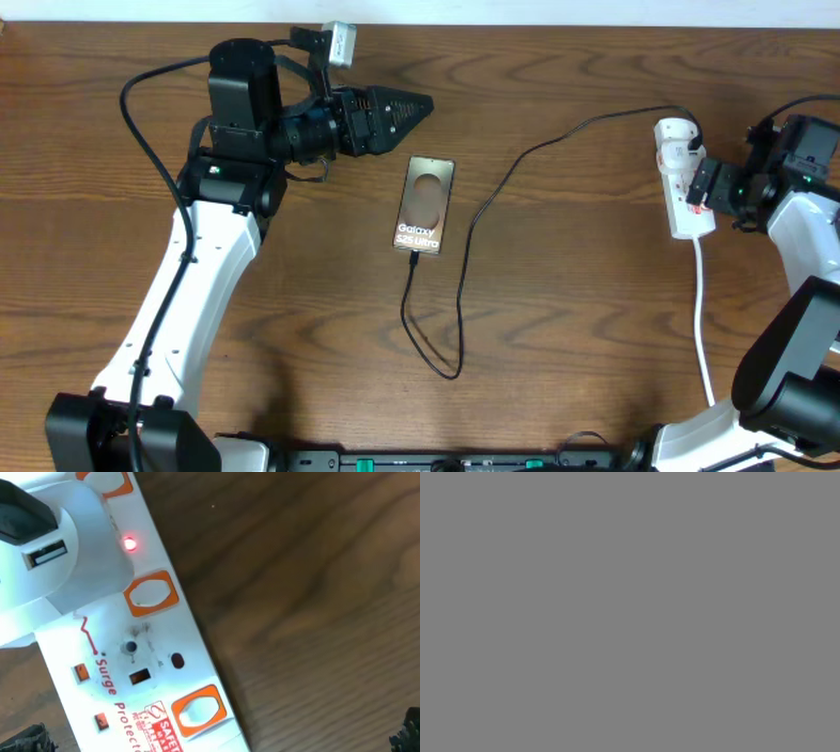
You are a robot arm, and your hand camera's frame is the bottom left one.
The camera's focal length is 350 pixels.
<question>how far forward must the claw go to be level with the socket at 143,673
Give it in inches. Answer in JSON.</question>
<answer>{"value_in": 1.8}</answer>
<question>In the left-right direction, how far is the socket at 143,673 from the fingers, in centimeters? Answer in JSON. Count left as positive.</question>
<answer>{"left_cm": 2.9}</answer>
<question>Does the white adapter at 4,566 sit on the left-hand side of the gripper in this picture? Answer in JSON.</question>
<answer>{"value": true}</answer>
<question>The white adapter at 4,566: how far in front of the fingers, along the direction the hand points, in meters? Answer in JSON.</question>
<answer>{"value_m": 0.027}</answer>
